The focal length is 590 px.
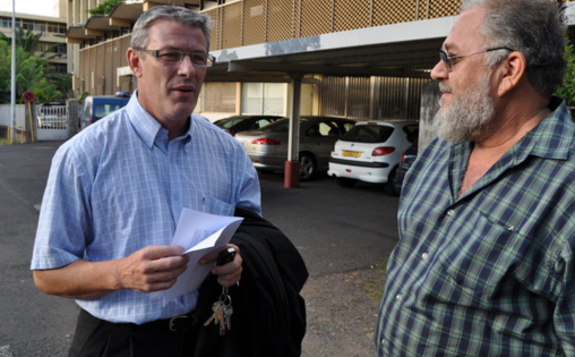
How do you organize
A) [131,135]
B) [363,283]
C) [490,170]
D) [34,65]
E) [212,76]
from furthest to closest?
[34,65], [212,76], [363,283], [131,135], [490,170]

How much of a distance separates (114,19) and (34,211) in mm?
20137

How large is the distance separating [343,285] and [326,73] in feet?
25.7

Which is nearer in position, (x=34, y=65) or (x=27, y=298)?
(x=27, y=298)

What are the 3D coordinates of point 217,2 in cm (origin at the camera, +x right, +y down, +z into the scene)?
(-250, -631, 2142)

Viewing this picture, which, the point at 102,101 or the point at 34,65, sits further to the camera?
the point at 34,65

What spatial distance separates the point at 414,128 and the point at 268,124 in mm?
4498

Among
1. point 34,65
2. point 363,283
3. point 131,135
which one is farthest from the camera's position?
point 34,65

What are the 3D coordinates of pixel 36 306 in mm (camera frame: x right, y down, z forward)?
(-2252, 1150, 5404)

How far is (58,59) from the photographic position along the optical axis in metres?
75.7

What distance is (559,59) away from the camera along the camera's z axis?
5.58 ft

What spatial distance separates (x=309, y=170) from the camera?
48.3ft

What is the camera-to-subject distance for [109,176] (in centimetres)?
201

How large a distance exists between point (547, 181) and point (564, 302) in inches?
11.9

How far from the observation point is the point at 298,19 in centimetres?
1159

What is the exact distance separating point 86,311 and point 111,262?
0.32 m

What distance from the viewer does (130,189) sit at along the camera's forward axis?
201cm

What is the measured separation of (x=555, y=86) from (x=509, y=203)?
0.43 meters

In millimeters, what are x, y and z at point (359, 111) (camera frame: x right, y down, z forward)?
(2271, -2109, 18638)

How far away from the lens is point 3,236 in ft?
26.7

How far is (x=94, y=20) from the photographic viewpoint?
3104cm

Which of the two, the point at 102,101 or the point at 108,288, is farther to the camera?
the point at 102,101

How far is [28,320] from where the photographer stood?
5.07m
